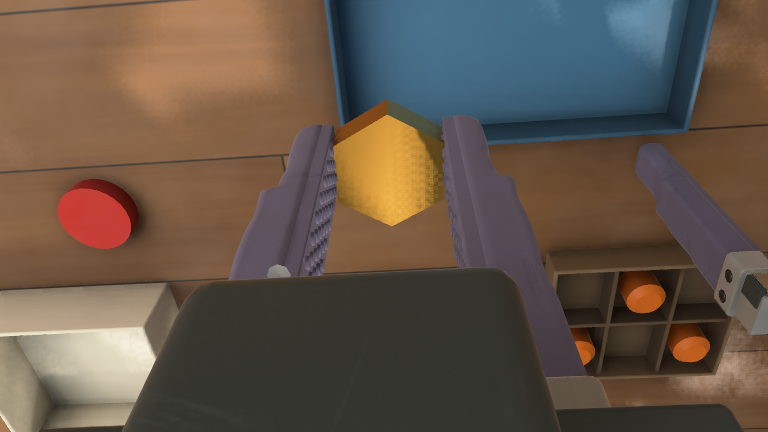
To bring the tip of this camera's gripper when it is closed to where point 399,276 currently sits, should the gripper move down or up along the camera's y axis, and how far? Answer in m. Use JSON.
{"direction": "down", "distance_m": 0.027}

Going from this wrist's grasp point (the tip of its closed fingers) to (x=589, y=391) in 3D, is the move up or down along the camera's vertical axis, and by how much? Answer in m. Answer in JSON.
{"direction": "down", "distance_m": 0.045}

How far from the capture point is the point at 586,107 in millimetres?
303

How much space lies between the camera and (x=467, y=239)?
109 mm

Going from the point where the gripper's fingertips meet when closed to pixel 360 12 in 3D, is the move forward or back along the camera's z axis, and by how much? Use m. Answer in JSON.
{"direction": "forward", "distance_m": 0.111}

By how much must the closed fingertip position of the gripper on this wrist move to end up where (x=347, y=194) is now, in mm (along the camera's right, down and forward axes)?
(-12, 15, -5)

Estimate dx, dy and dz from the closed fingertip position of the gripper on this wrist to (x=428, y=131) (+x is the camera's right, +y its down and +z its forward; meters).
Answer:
(0.011, -0.002, -0.013)

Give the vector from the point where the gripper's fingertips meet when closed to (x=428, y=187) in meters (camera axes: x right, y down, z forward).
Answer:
(0.011, 0.013, -0.006)

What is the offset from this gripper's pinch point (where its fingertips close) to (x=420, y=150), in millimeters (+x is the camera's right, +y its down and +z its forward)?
(9, 3, -13)

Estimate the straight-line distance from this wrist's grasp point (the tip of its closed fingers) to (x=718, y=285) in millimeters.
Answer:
139

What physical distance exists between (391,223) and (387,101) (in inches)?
1.43

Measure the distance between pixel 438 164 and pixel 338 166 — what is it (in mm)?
28

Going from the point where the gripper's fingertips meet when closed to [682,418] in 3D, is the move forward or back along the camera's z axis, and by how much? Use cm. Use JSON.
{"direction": "back", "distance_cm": 10.7}

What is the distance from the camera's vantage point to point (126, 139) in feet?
1.062

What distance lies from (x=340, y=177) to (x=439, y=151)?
0.029m

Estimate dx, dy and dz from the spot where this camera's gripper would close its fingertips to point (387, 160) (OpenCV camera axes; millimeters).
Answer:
(-1, 5, -11)

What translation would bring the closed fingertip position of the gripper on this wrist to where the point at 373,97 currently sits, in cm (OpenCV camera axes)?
(-0.7, -4.4, 13.5)

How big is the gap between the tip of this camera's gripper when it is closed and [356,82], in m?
0.141

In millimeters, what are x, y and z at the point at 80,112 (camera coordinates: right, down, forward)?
(-173, -59, 315)

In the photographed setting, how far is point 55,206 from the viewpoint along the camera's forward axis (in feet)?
1.147
